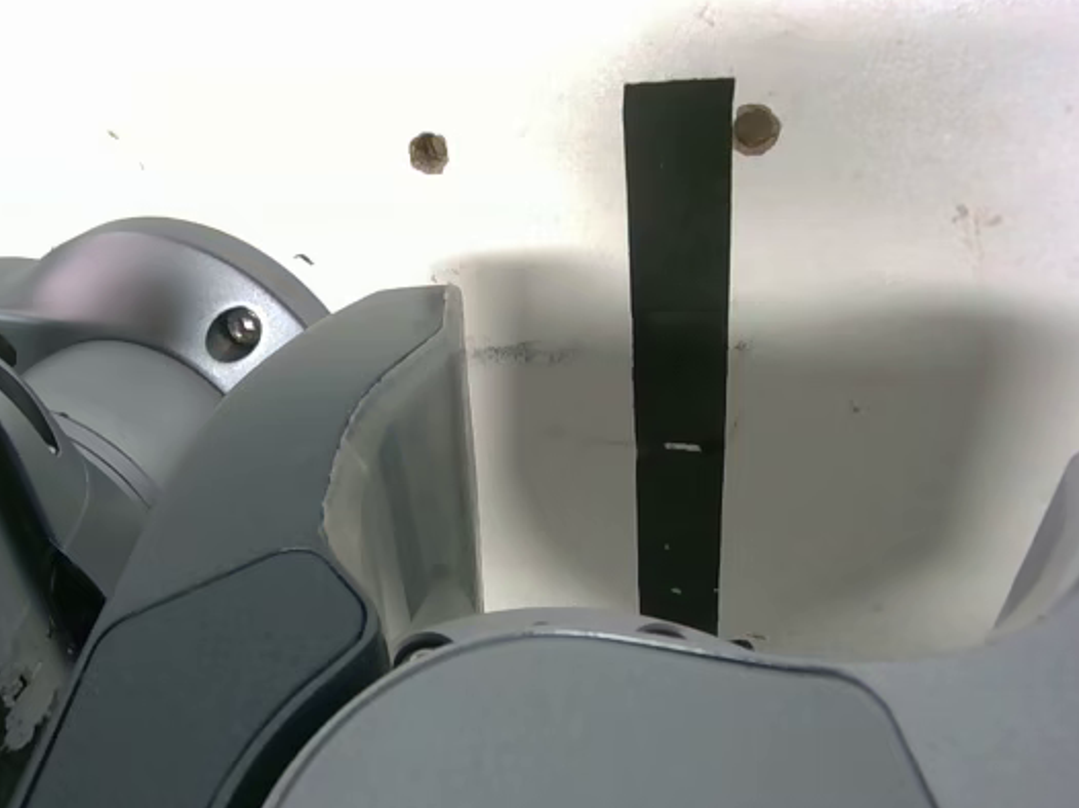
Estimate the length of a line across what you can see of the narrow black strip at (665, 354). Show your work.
Actual size: about 2.0 cm
Edges: (632, 354), (727, 354)
Size in the image = 727 - 632 = 95 px
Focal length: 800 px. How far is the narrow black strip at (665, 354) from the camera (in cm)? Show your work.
Depth = focal length * actual size / size in the image = 800 * 2.0 / 95 = 16.8 cm
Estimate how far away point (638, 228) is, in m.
0.163
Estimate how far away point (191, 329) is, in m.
0.184
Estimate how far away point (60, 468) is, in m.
0.140
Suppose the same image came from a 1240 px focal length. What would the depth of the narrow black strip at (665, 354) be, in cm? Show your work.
Depth = focal length * actual size / size in the image = 1240 * 2.0 / 95 = 26.1 cm
